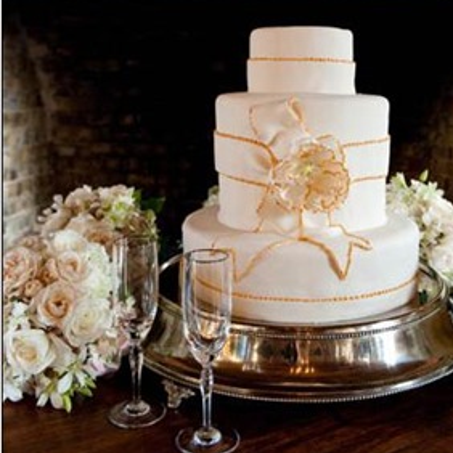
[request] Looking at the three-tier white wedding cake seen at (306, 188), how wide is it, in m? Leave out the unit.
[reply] 0.25
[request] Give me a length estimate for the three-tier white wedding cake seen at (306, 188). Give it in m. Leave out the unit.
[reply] 0.37
